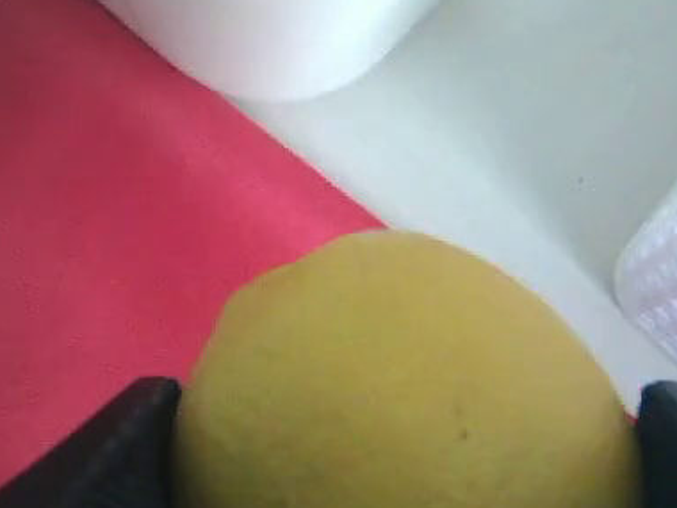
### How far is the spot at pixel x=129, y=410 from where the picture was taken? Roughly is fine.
0.11m

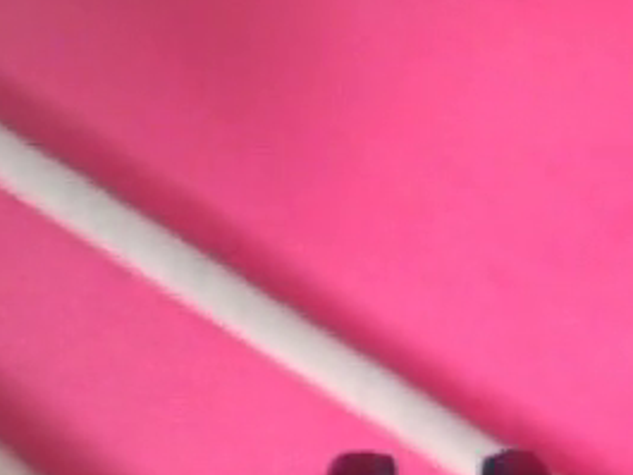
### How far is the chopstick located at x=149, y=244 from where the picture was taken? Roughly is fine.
0.17m

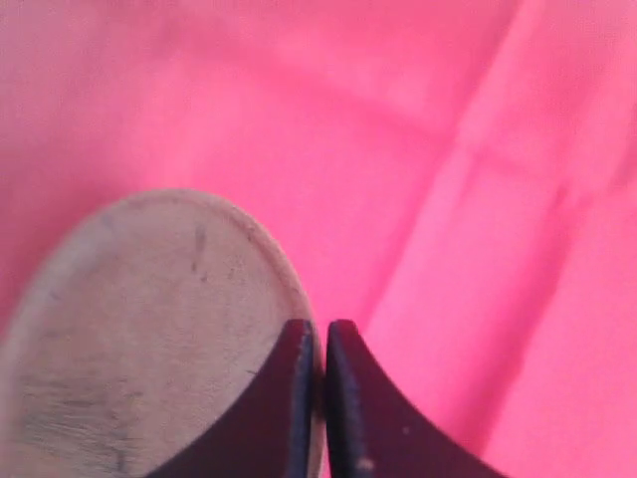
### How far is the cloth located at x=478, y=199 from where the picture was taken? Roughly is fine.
0.21m

